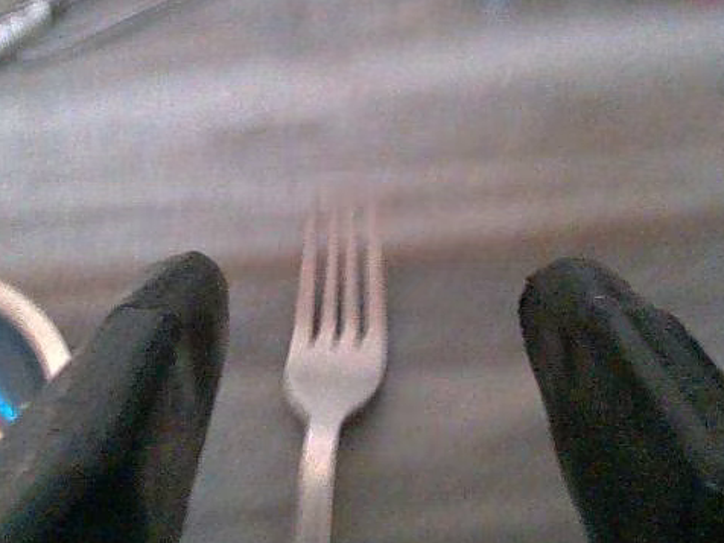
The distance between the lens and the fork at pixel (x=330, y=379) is 5.1 inches.
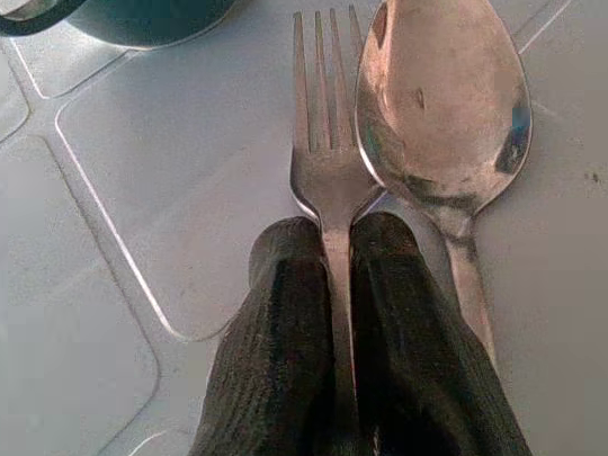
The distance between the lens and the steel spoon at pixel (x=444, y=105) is 4.2 inches.
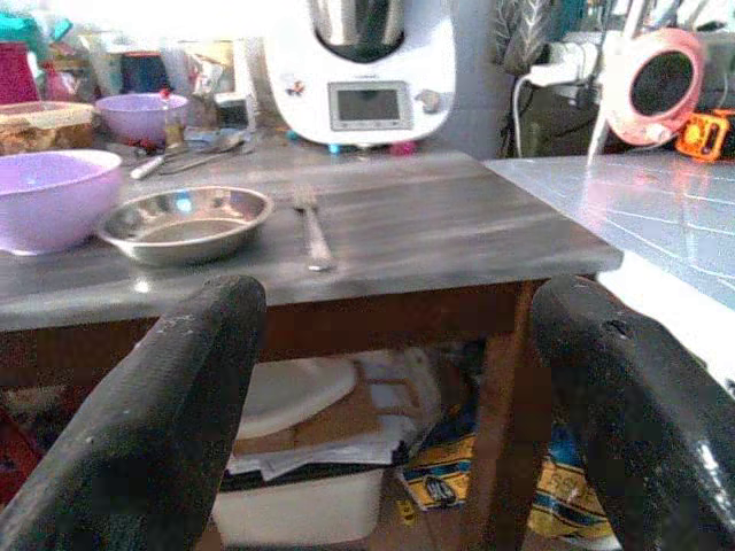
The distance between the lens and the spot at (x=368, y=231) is 16.5 inches.
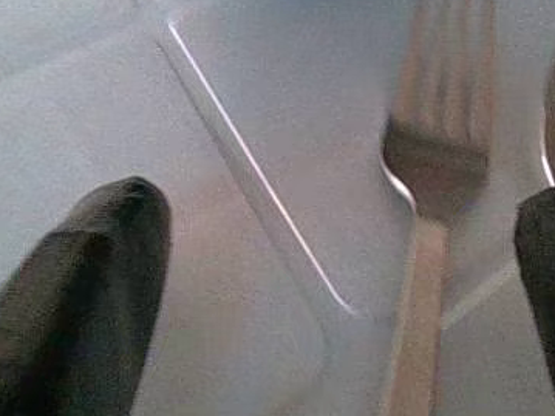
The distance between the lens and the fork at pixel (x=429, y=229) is 4.6 inches.
